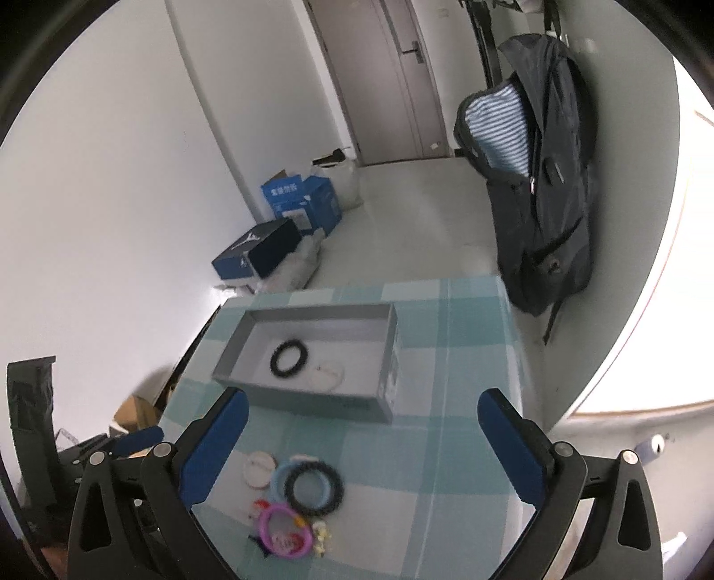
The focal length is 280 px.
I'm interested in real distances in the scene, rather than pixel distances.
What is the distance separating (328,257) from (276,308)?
1.036m

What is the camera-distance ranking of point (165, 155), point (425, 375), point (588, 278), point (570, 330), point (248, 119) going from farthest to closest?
point (248, 119) > point (165, 155) > point (570, 330) > point (588, 278) > point (425, 375)

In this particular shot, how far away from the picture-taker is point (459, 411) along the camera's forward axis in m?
0.223

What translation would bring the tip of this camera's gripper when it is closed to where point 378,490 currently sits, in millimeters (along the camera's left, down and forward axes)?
(-11, 115, 64)

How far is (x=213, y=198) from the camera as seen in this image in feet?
3.457

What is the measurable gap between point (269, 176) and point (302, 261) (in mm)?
681

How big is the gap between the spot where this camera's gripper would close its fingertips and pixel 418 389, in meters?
0.138

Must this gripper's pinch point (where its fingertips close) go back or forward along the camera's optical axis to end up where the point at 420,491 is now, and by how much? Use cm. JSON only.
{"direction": "forward", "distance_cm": 5.5}

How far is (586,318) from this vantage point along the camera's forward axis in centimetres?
35.9

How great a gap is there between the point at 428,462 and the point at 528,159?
400 mm

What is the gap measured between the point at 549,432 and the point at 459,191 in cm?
143.1

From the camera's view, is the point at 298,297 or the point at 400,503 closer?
the point at 400,503

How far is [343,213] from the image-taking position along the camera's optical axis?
1625mm

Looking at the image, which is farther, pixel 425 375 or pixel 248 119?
pixel 248 119

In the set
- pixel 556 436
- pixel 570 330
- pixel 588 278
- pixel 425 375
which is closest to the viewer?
pixel 425 375

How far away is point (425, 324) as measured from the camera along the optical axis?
0.995 feet

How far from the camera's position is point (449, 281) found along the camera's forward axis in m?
0.339

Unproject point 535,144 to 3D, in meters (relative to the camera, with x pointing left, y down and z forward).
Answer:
(-0.231, -0.223, 0.268)

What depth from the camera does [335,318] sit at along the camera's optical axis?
289mm

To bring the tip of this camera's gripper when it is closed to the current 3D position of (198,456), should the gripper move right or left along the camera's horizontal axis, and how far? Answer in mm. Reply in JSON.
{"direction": "left", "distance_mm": 50}

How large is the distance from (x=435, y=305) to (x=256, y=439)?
0.834 feet

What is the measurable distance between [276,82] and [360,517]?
2083mm

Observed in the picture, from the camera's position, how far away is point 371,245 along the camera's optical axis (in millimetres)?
1281

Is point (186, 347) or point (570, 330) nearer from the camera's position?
point (570, 330)

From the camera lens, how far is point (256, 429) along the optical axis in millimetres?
264

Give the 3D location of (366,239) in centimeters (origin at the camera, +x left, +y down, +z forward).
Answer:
(-0.9, -34.7, 133.6)

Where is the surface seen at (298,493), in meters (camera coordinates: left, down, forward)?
(0.060, 0.168, 0.206)
